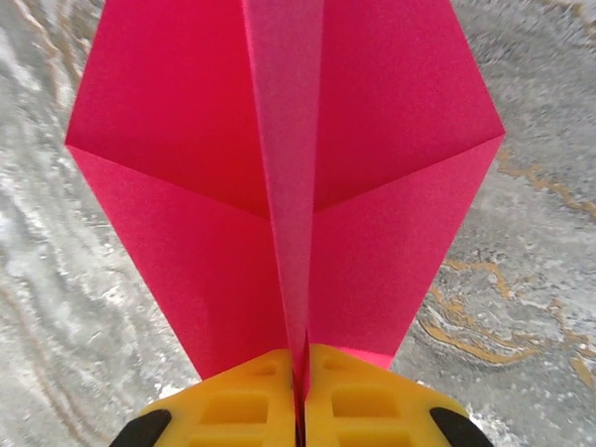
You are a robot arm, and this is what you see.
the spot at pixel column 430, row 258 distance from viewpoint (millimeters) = 102
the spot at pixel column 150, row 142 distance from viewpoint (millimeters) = 90
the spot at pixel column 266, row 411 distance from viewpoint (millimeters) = 70
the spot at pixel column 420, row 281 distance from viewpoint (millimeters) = 104
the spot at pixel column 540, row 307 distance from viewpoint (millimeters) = 114
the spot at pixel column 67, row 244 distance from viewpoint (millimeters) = 126
